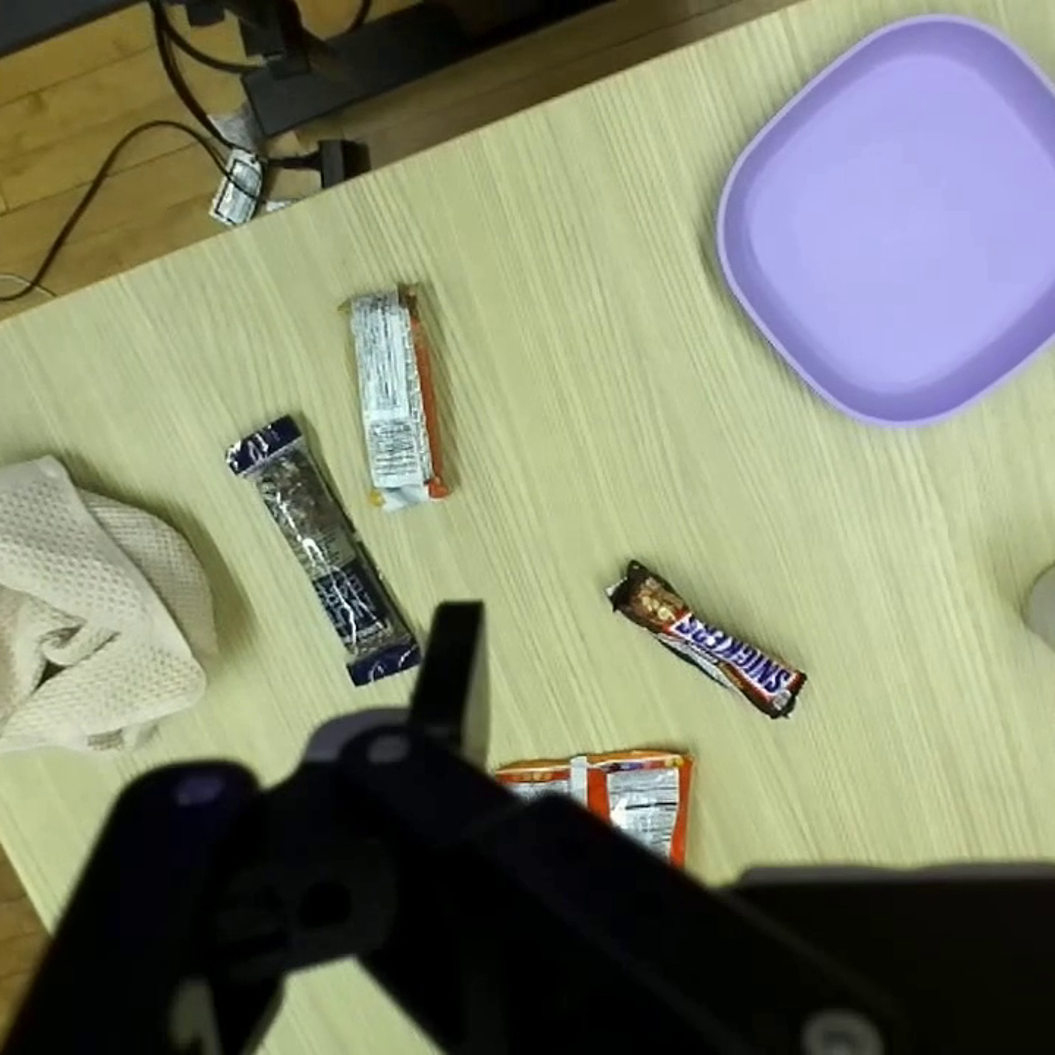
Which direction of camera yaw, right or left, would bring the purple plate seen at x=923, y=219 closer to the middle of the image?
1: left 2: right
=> 2: right
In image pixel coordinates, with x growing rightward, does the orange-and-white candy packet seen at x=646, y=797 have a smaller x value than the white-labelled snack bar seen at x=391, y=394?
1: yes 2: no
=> 2: no
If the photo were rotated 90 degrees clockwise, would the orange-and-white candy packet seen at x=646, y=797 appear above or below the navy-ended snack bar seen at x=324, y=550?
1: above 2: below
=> 2: below
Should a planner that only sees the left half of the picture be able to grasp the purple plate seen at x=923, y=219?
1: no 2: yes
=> 1: no
